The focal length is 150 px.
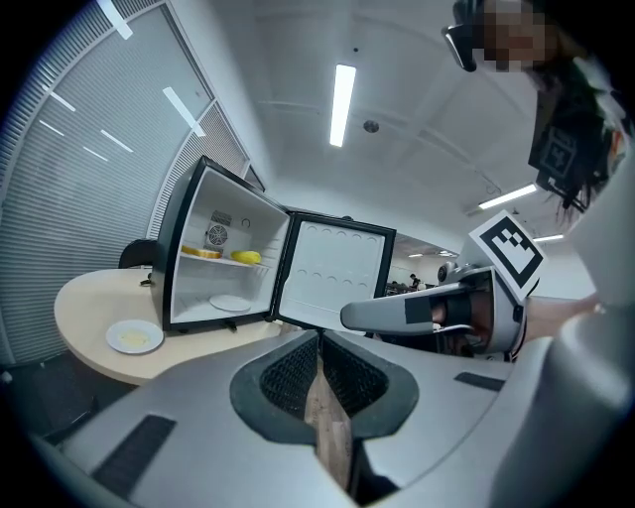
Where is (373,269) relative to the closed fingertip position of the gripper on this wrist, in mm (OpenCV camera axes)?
(196, 2, 426)

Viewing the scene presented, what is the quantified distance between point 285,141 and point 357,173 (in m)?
1.552

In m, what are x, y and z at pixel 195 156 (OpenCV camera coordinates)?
(-1.237, -0.996, 1.095)

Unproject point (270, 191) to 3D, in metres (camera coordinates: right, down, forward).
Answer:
(-1.009, -1.316, 2.923)

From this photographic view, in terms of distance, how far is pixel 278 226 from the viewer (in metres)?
0.633

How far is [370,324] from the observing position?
9.9cm

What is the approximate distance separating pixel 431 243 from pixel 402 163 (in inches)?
67.07

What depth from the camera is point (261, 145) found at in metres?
2.075

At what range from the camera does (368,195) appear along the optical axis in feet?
8.904

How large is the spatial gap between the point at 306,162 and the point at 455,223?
3.544m

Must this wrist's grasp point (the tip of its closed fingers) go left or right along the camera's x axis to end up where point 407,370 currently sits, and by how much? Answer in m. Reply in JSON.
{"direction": "right", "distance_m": 0.032}

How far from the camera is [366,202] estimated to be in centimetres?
272.0

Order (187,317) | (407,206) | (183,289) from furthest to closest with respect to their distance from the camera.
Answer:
(407,206), (183,289), (187,317)

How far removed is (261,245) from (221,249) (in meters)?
0.175

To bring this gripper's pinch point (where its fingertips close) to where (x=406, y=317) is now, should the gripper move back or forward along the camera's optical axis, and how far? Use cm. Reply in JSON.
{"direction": "back", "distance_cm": 2.0}

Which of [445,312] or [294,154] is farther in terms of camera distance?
[294,154]

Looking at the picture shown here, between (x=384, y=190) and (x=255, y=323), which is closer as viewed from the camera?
(x=255, y=323)

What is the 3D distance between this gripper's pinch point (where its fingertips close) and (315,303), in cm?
45.5

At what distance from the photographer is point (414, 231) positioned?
8.840 feet

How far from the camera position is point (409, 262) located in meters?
4.103

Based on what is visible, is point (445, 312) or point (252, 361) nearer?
point (252, 361)

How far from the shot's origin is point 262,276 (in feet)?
2.057

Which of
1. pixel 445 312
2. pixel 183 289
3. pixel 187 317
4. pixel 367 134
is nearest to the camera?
pixel 445 312

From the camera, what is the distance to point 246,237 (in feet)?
2.218

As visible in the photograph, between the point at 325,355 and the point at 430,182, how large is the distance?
3629 mm

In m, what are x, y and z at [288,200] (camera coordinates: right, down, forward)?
(-0.605, -1.076, 2.862)

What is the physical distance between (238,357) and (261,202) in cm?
52.4
